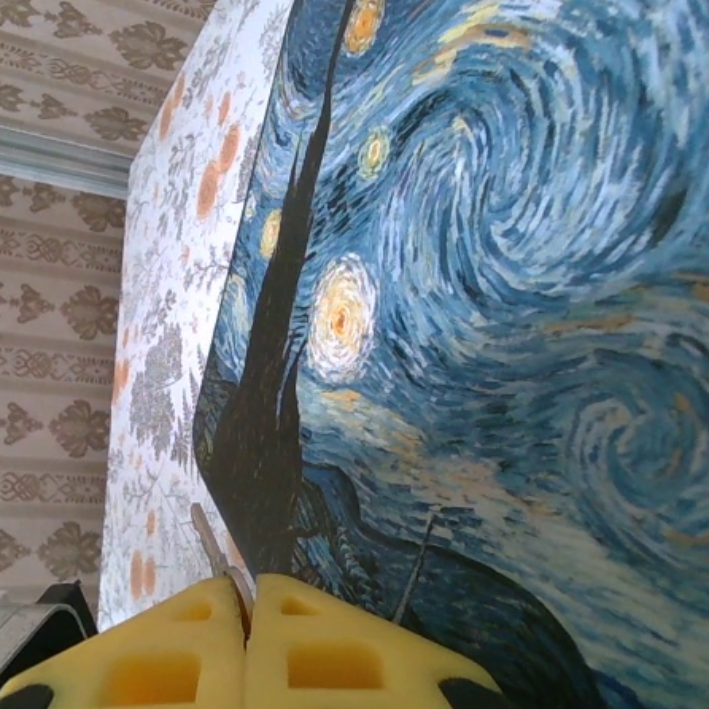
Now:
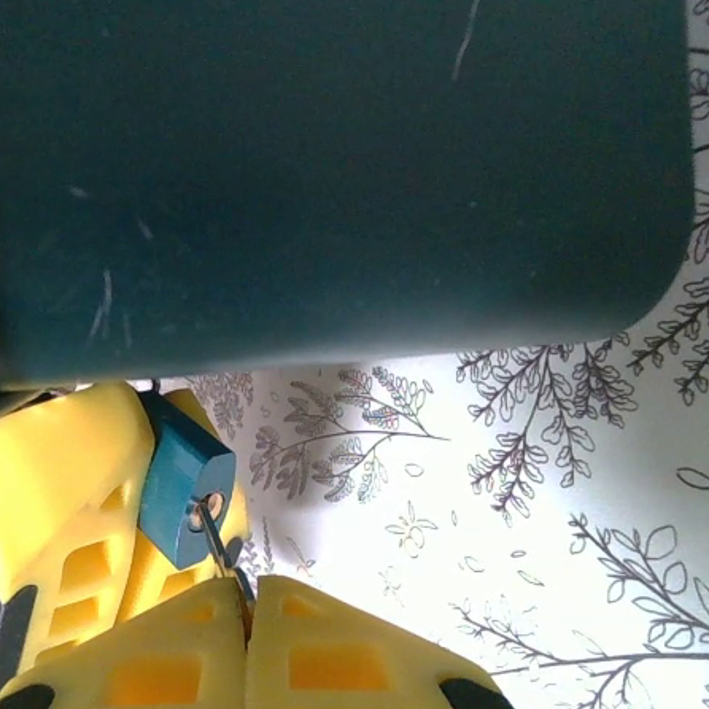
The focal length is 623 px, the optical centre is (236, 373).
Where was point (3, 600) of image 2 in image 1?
out of view
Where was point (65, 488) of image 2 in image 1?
out of view
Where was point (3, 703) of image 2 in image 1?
on the gripper
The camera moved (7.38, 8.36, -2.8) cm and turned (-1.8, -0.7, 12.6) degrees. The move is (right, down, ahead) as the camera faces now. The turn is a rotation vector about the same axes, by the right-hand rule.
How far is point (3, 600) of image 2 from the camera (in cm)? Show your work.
Match in image 1: out of view, so can't triangulate
Depth ≈ 10.5 cm
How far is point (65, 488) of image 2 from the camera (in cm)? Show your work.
Match in image 1: out of view, so can't triangulate
Depth ≈ 10.7 cm
